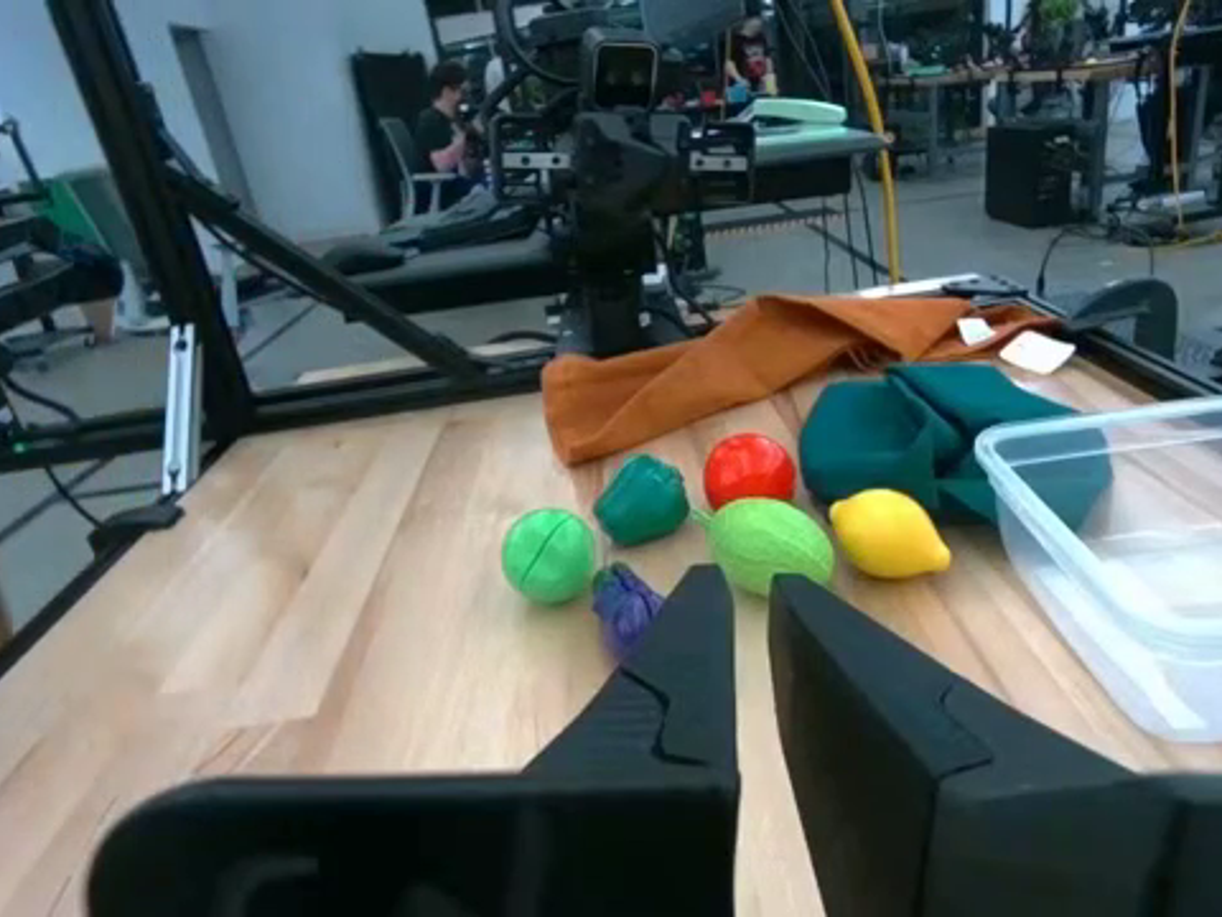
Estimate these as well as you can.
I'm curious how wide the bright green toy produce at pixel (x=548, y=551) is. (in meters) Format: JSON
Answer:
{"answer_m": 0.05}
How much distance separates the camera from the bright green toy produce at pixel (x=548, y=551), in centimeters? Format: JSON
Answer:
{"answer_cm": 42}
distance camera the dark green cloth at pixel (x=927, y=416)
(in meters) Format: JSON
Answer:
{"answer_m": 0.46}
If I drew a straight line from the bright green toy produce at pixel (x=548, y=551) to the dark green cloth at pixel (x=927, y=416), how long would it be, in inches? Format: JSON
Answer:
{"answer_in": 9}
